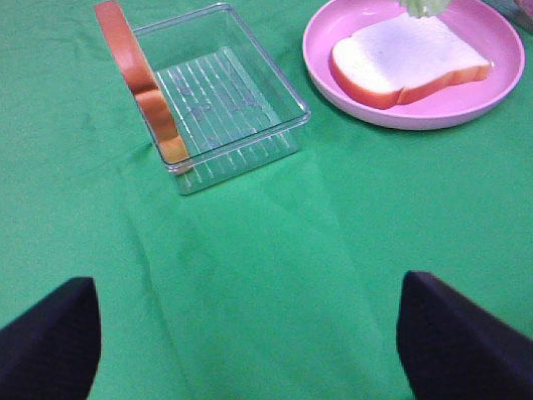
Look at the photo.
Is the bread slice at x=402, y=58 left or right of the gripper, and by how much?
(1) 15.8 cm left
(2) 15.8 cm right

(2)

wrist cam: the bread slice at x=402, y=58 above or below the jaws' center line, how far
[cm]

0.8 cm up

